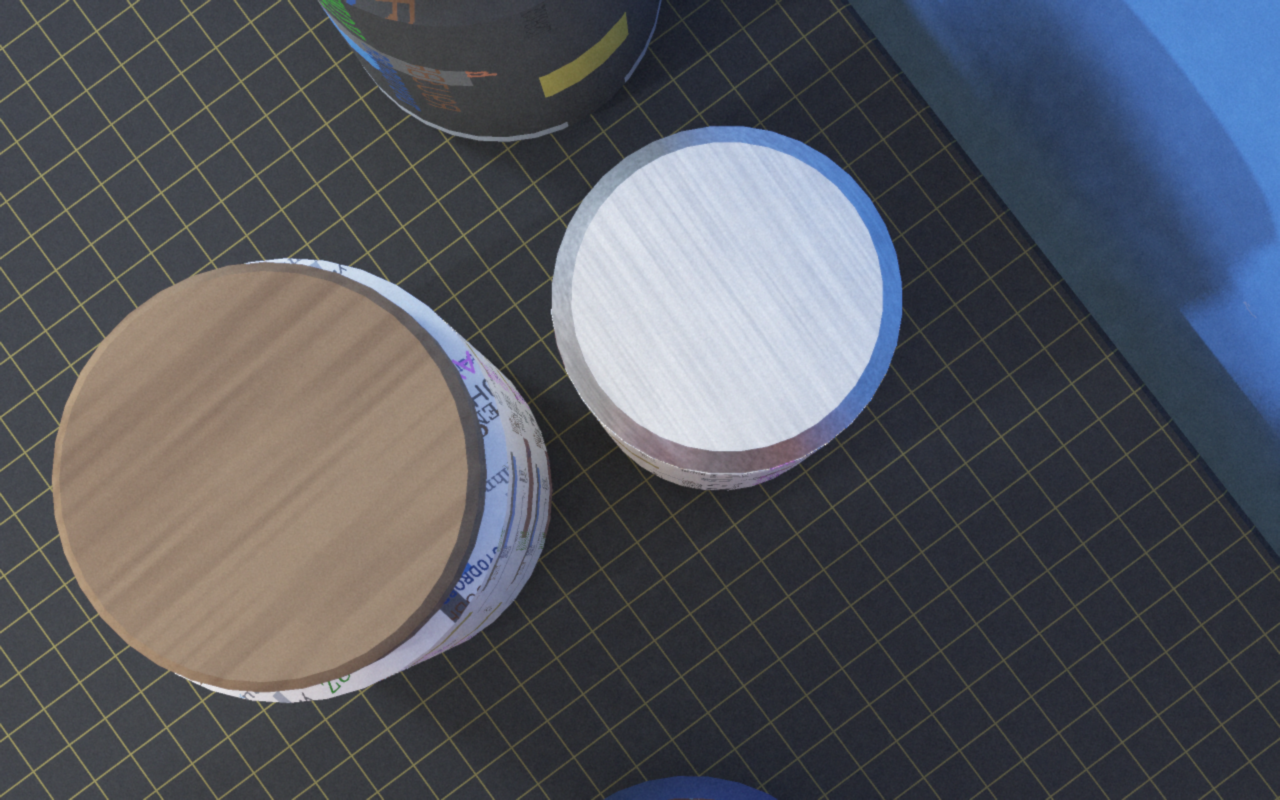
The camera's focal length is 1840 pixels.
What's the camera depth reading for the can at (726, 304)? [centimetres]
34.2 centimetres
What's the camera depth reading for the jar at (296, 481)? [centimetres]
32.8 centimetres
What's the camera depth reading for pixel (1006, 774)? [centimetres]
45.5 centimetres
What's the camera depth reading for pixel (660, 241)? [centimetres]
34.4 centimetres
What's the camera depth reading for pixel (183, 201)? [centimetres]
47.1 centimetres
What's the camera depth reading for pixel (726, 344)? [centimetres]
34.2 centimetres
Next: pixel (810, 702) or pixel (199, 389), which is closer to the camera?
pixel (199, 389)
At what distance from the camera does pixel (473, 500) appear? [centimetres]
32.8 centimetres
